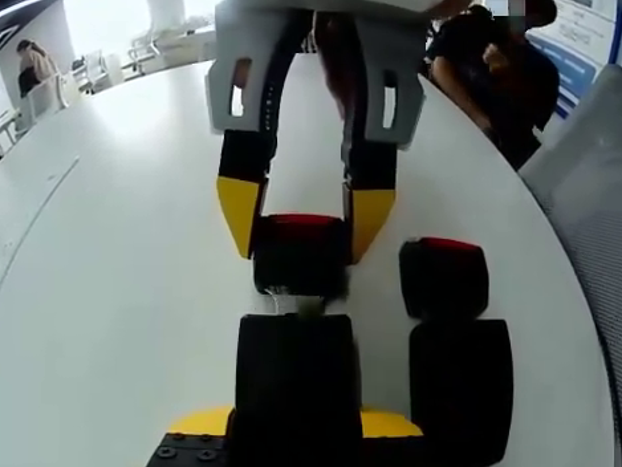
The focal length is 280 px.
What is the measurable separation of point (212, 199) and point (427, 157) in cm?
21.1

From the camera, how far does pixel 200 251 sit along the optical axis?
175 millimetres

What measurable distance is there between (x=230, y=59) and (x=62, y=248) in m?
0.213

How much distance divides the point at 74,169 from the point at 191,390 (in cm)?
33.0

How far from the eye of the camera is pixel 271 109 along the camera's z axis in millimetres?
122

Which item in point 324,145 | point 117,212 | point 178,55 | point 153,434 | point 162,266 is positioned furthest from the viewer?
point 178,55

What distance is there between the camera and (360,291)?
0.160 metres

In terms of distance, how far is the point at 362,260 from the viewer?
175mm

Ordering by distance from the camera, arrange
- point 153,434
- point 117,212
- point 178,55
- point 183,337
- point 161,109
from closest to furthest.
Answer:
point 153,434
point 183,337
point 117,212
point 161,109
point 178,55

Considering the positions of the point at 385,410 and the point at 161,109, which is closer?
the point at 385,410

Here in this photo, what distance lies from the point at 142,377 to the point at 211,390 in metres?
0.042

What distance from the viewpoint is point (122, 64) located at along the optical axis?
2.356 metres

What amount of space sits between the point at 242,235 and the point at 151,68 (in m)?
3.644

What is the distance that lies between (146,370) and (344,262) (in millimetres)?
126

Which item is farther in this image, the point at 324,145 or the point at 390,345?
the point at 324,145

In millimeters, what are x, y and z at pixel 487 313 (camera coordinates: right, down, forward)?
(116, 47, 152)

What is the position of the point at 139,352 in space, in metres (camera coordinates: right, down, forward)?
(-0.097, 0.065, 0.126)

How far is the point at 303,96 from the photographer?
0.358 m

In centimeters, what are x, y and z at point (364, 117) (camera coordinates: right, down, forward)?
(2.5, -5.4, 12.0)

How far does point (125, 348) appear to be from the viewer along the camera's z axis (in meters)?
0.127

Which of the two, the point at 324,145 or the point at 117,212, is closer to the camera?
the point at 117,212

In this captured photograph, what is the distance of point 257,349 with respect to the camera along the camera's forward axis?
0.099 m

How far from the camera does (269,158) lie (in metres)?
0.131
